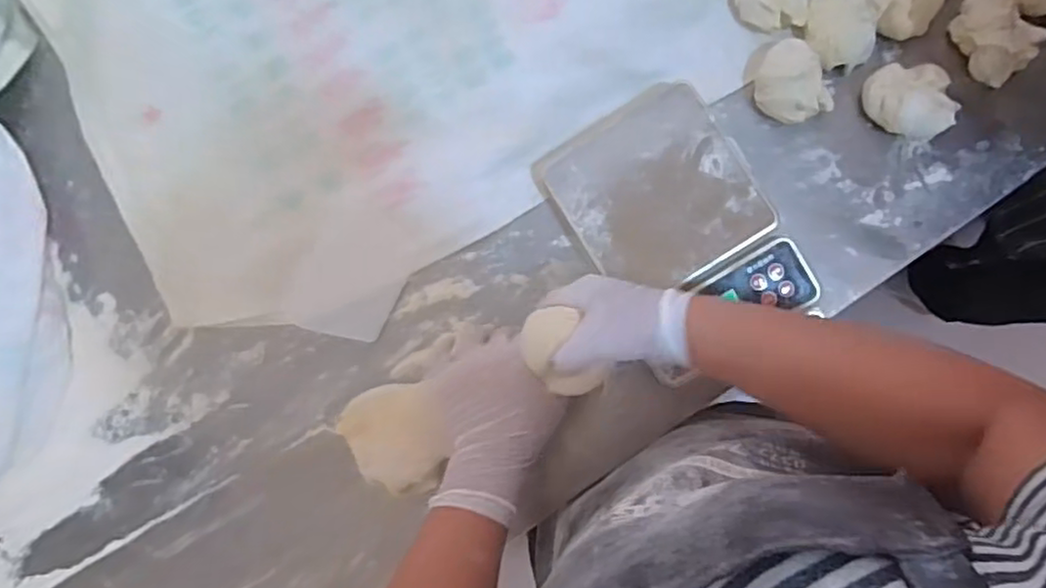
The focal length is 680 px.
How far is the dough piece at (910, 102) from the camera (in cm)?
57.5
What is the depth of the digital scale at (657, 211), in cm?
56.2
